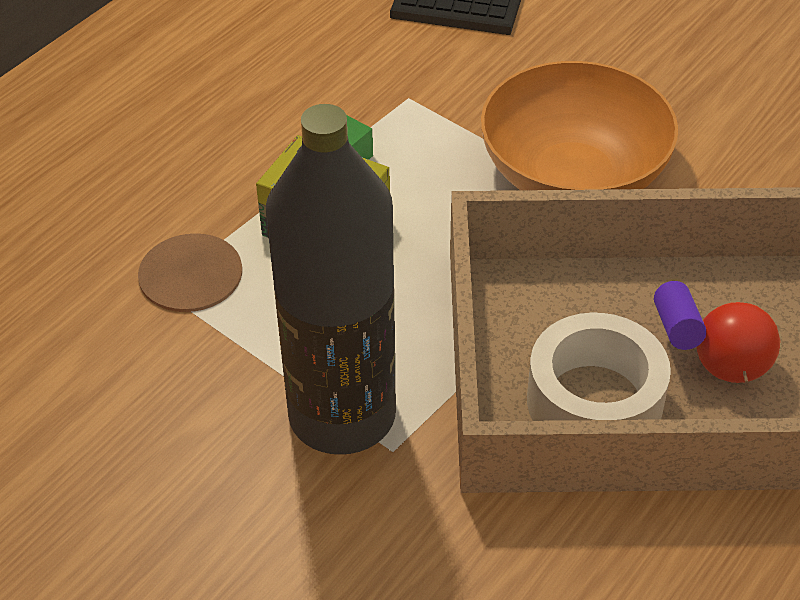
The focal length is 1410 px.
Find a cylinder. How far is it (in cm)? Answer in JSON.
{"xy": [679, 315], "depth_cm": 112.1}
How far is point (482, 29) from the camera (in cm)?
147.6
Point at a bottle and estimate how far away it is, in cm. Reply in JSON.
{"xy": [334, 289], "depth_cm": 97.2}
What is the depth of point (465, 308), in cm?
111.8
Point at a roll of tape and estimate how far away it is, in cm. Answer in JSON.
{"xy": [599, 350], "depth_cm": 115.5}
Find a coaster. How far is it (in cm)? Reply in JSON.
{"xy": [190, 272], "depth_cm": 124.4}
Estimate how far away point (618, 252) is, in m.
1.25
